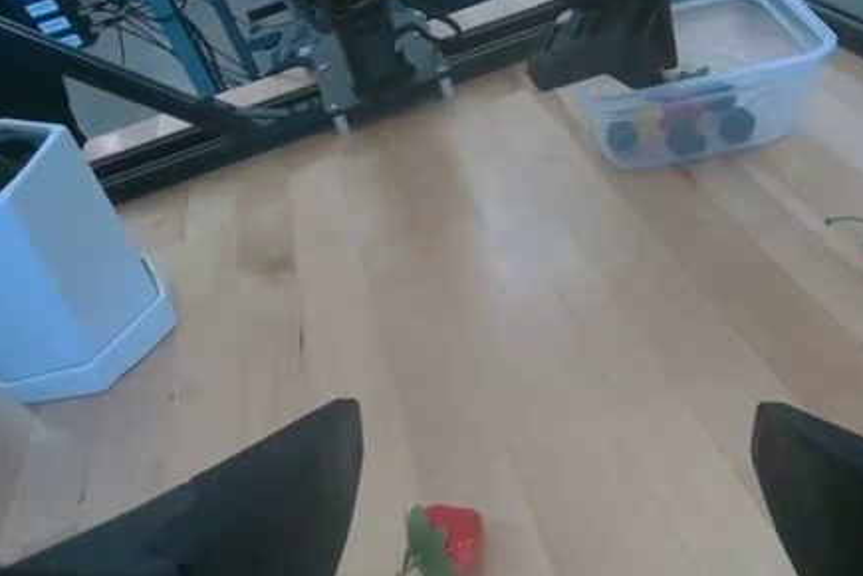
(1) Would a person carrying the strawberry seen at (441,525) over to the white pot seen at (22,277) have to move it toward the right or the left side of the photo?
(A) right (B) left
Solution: B
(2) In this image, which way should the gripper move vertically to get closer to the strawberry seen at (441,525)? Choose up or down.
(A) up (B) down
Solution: B
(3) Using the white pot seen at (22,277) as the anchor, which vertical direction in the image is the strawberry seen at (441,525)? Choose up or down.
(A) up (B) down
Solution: B
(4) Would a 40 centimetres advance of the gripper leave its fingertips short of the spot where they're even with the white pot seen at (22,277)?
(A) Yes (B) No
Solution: B
